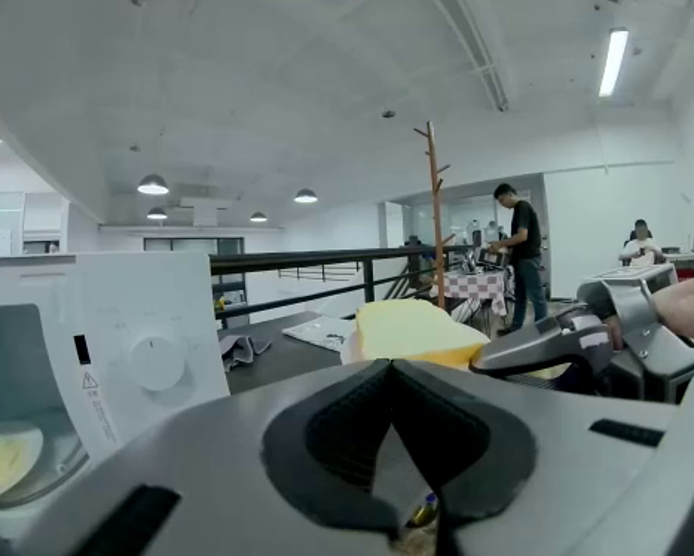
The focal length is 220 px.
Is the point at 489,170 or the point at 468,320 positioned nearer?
the point at 468,320

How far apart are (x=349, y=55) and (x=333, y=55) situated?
215 millimetres

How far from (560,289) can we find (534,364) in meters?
4.187

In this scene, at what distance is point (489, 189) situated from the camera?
3.666 meters

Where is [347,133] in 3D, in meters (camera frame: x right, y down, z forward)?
(-0.082, -2.909, 4.037)

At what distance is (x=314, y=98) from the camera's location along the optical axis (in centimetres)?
303.5

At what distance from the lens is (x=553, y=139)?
2.255 m

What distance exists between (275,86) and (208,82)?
39.40 inches

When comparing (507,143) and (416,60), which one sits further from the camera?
(507,143)

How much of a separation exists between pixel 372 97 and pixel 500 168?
8.199 ft

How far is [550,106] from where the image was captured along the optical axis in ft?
6.935

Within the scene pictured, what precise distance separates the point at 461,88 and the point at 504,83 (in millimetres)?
683

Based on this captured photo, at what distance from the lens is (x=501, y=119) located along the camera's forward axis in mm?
2745

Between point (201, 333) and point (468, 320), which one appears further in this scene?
point (468, 320)

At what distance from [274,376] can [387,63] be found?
3.620m

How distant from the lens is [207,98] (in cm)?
270.4

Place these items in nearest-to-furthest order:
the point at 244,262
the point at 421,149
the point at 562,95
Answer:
the point at 244,262, the point at 562,95, the point at 421,149

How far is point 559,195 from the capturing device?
2.453 m

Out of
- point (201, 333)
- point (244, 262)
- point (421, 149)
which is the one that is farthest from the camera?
point (421, 149)

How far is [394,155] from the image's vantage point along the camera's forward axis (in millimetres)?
4402

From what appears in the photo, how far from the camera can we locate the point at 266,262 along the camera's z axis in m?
0.998

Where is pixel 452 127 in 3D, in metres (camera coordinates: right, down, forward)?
(1.898, -2.825, 3.353)

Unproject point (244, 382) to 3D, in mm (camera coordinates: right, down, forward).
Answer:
(-218, 220, 452)
